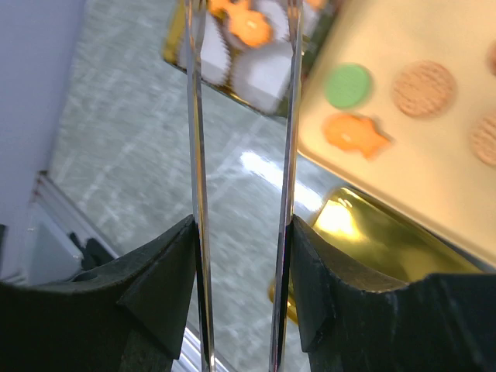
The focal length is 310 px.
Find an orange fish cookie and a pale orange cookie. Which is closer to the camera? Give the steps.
Orange fish cookie: pixel (349, 132), depth ≈ 30.2 cm
Pale orange cookie: pixel (424, 87), depth ≈ 27.1 cm
Compare the depths: 27.1 < 30.2
Closer to the camera: pale orange cookie
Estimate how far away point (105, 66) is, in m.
0.490
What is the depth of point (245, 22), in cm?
33.5
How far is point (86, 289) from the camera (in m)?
0.058
